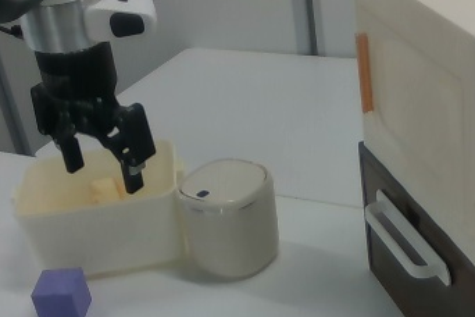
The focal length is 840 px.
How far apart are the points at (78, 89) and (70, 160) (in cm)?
13.3
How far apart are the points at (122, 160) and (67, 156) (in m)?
0.097
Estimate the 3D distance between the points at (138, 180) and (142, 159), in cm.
3.7
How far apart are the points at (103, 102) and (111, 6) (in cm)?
10.0
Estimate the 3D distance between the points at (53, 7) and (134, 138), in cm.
14.9
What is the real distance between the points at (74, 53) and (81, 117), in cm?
6.7
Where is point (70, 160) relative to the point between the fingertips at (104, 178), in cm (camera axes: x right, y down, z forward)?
-4.1, -2.1, 0.7
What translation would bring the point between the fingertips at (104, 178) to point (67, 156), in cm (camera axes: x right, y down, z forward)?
-4.2, -2.5, 0.2
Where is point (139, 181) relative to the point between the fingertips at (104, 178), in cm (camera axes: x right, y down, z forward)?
4.5, 0.6, -3.3
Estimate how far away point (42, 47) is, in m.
0.807
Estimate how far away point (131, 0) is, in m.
0.824
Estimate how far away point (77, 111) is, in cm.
88.5
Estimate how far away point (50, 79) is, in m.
0.837
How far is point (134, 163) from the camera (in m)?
0.876
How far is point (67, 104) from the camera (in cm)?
88.8
